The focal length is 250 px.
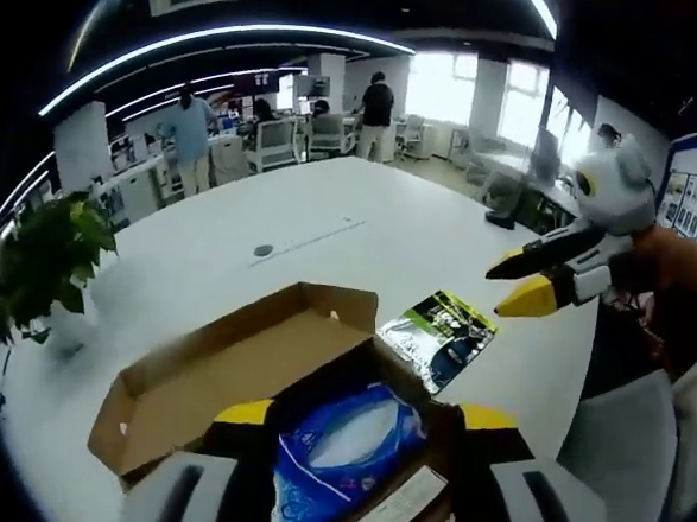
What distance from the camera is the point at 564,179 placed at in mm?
1091

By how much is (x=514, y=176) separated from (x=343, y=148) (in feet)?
6.731

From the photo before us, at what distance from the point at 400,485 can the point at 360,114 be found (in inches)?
140.38

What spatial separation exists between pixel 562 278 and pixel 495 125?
453.2cm

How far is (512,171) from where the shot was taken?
5.340 ft

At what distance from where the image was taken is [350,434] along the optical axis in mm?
176

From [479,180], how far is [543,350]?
7.137 feet

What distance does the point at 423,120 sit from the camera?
3.840 m

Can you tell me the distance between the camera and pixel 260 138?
6.961 feet

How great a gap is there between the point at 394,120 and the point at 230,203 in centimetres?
400.0

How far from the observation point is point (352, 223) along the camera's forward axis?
58.2cm

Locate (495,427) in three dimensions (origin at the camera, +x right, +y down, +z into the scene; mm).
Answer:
(56, 63, 68)

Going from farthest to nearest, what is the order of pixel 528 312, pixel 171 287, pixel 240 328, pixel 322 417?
pixel 171 287, pixel 240 328, pixel 322 417, pixel 528 312

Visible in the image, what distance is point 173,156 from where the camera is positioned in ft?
6.522

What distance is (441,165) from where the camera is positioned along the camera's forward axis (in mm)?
3862

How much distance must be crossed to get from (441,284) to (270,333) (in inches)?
11.45

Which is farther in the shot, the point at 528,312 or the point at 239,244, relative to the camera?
the point at 239,244

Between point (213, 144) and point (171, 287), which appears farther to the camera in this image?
point (213, 144)

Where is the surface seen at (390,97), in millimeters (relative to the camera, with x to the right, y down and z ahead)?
(494, -2184, 2776)

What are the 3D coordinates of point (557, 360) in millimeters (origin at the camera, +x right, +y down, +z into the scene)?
(332, 148, 271)

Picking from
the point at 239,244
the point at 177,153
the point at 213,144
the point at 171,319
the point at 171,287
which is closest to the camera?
the point at 171,319

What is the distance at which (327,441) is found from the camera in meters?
0.171

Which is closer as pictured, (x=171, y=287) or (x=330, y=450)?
(x=330, y=450)
